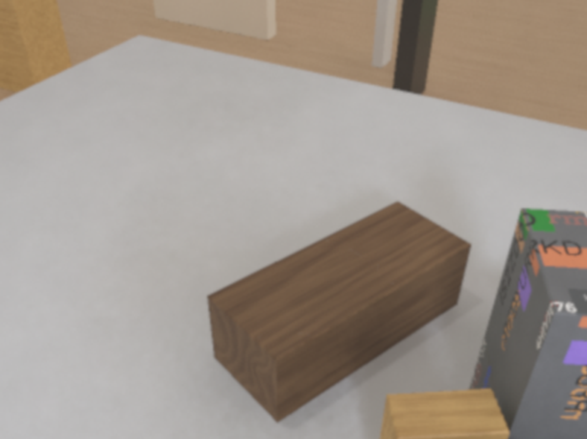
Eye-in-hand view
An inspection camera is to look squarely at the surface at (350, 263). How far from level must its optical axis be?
90°
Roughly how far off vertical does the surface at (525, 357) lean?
0°
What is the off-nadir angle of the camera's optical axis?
55°
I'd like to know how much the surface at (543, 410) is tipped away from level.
90°
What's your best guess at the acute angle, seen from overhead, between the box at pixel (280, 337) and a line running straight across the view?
39°
